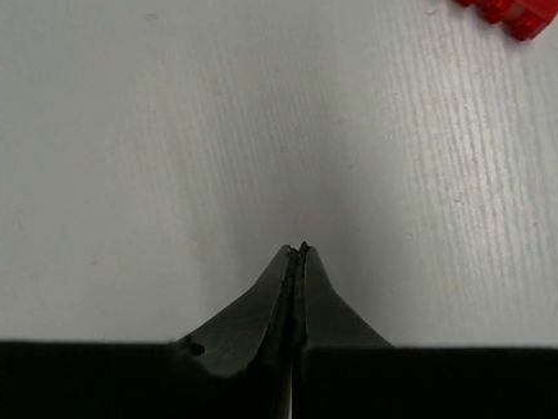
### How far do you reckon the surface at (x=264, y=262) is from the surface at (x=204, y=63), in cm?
approx. 11.4 cm

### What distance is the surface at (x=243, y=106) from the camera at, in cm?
approx. 27.6 cm

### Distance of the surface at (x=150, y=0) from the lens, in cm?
approx. 28.3 cm

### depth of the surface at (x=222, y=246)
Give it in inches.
approx. 11.2 in

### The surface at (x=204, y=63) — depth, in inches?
approx. 11.0 in

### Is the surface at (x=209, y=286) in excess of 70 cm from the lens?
no

